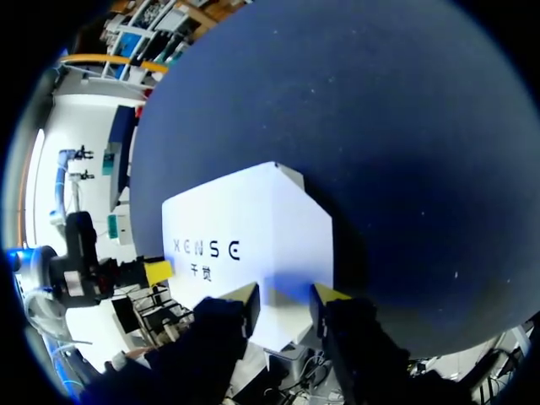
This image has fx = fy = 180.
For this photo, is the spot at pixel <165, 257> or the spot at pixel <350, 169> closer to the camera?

The spot at pixel <350, 169> is closest.

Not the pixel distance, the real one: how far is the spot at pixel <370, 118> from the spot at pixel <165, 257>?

Around 29.7 cm, point to point.

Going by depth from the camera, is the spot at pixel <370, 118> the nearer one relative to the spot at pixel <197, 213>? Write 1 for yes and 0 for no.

1

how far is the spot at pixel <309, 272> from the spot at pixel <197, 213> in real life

About 11.7 cm, straight-line.

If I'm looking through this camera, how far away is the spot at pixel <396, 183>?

Roughly 11.2 cm.

